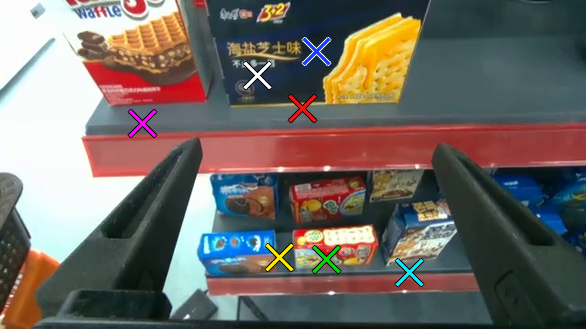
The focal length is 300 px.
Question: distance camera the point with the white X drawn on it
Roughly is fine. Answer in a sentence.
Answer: The point with the white X drawn on it appears at a camera distance of 10 in.

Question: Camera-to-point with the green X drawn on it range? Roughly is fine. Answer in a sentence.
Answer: The z-distance from the camera to the point with the green X drawn on it is 21 in.

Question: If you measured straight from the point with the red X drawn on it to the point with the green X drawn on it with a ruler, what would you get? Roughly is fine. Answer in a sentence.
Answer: A string stretched from the point with the red X drawn on it to the point with the green X drawn on it would measure 14 in.

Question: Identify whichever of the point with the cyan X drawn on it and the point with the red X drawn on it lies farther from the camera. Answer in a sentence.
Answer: Seen from the camera, of the point with the cyan X drawn on it and the point with the red X drawn on it the further one is the point with the cyan X drawn on it.

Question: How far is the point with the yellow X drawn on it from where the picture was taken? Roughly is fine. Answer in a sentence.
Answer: The depth of the point with the yellow X drawn on it is 22 in.

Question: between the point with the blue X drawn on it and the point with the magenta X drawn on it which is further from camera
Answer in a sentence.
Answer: Of the point with the blue X drawn on it and the point with the magenta X drawn on it, the one sitting further away is the point with the magenta X drawn on it.

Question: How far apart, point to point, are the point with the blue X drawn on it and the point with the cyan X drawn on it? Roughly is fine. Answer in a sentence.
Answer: Taking depth into account, the point with the blue X drawn on it and the point with the cyan X drawn on it are 19 in apart.

